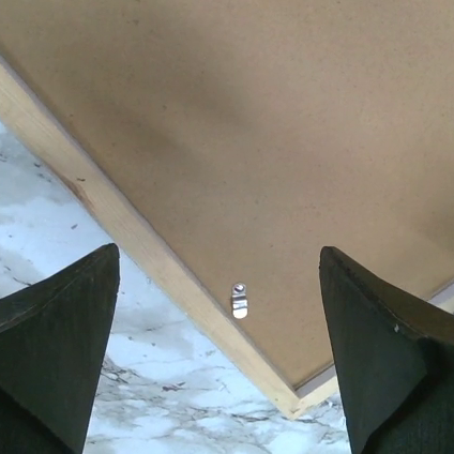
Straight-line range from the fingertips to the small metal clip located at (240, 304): 10.1 centimetres.
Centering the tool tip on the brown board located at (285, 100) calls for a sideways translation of 3.0 centimetres right.
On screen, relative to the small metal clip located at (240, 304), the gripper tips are higher.
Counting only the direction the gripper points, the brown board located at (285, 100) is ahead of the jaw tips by 8.7 centimetres.
